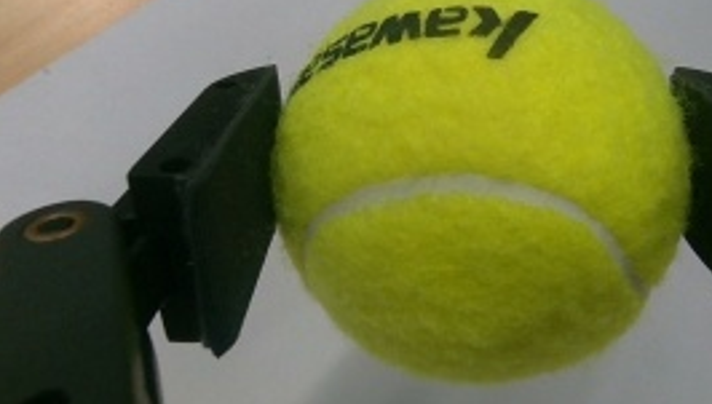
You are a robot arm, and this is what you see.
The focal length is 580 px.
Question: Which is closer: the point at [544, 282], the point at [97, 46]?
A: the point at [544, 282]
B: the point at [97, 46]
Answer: A: the point at [544, 282]

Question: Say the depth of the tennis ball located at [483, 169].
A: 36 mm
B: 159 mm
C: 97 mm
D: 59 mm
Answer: D: 59 mm

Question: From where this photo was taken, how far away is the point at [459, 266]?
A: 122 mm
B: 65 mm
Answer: B: 65 mm

